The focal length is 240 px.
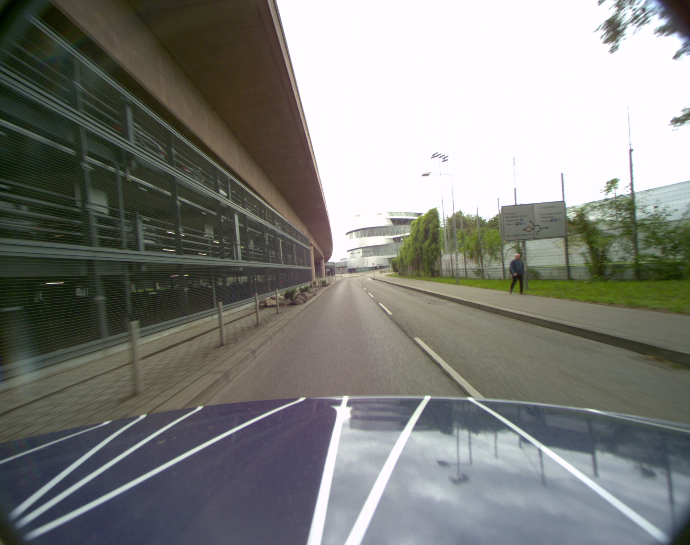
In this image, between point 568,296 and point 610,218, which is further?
point 610,218

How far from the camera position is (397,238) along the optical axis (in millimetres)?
47972

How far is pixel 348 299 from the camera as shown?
14883mm

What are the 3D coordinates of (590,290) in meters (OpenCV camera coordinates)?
(9.84, 0.64, 9.79)

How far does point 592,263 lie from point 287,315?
1539cm

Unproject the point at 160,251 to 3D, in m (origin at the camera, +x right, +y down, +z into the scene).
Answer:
(-5.18, -0.67, 6.76)

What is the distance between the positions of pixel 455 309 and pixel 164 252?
976 centimetres

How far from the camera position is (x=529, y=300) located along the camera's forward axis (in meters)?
9.32

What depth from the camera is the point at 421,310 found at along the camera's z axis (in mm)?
9636

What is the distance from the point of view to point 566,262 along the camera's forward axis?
13506 mm

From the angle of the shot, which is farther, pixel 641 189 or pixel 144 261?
pixel 641 189

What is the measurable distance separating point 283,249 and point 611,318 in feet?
56.1

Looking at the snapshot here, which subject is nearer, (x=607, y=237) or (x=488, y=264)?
(x=607, y=237)

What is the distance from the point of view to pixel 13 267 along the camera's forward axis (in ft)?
11.9

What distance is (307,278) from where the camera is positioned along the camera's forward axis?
1102 inches

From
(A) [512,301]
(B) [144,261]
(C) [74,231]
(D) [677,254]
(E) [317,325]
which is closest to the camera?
(C) [74,231]

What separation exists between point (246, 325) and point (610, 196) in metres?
17.1

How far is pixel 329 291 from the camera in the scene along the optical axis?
21.4 metres

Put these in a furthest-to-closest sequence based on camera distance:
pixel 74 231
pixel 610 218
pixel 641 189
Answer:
pixel 610 218, pixel 641 189, pixel 74 231

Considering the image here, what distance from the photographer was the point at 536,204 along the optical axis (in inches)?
465

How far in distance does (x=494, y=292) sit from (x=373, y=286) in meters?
13.7

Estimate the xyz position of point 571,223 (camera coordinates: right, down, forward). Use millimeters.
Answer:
(12234, -2803, 13174)

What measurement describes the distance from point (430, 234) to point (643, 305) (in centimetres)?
2154
